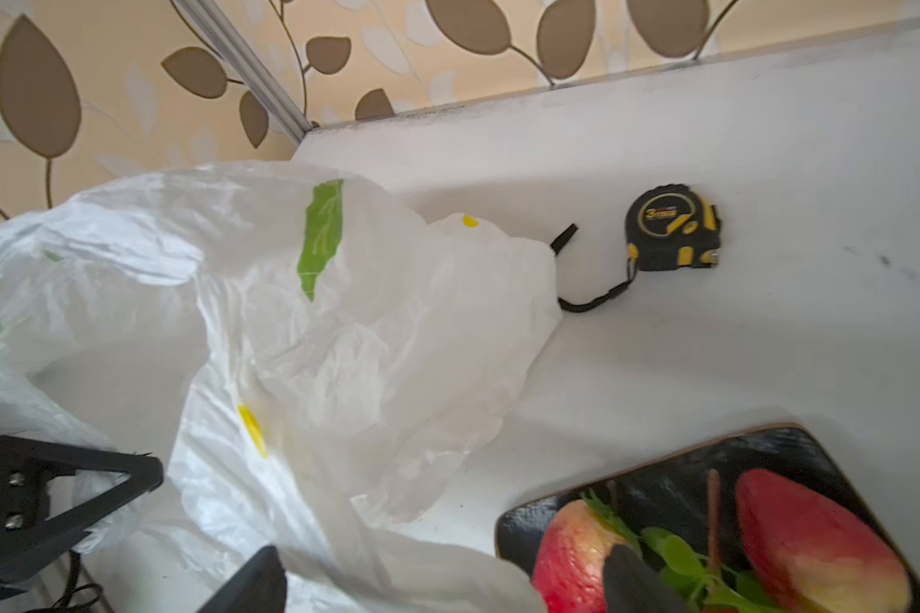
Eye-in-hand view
Aiming the tool tip at the red fake fruit at column 830, row 571 without moving forward requires 17.0 cm right and 7.7 cm down.
Ignoring sideways offset, the red fake fruit at column 830, row 571 is ahead of the fingertips along the gripper's pointing direction by 5.1 cm.
